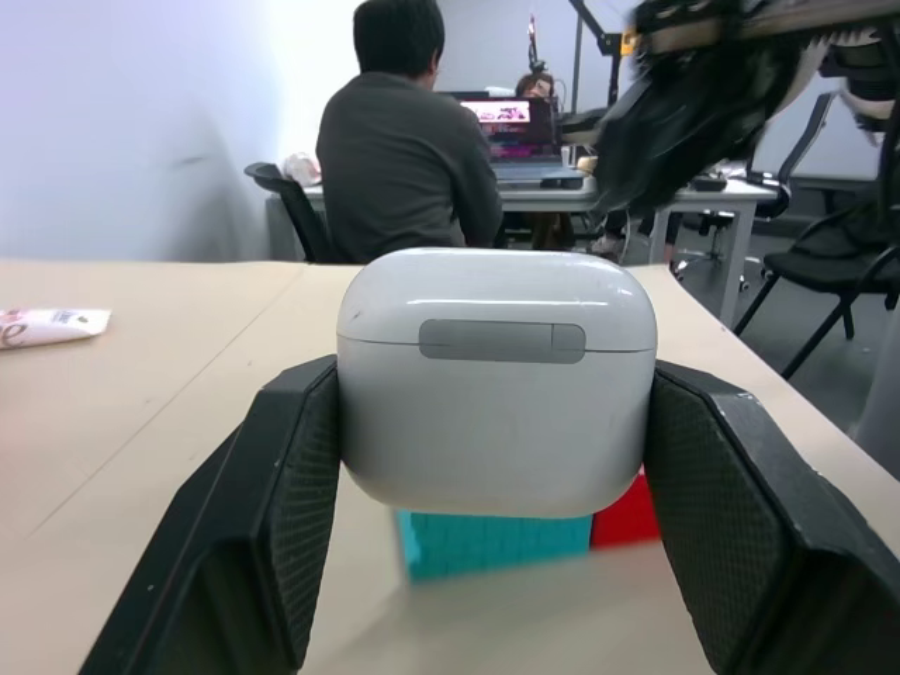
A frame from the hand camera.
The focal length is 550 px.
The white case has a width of 5.0 centimetres.
